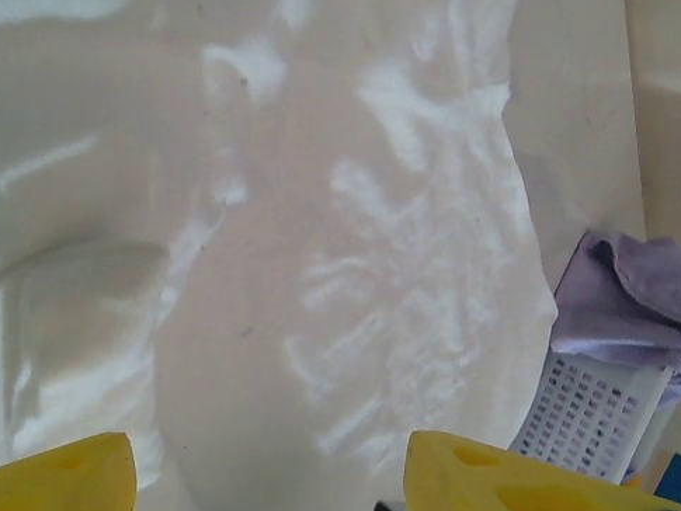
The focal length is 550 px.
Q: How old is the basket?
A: I can't tell the basket's age from the photo.
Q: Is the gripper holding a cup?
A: No, it isn't.
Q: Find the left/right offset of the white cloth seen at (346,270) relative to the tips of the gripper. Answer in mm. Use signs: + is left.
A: -37
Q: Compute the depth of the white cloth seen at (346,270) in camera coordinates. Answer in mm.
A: 254
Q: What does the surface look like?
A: A pale, shiny surface.
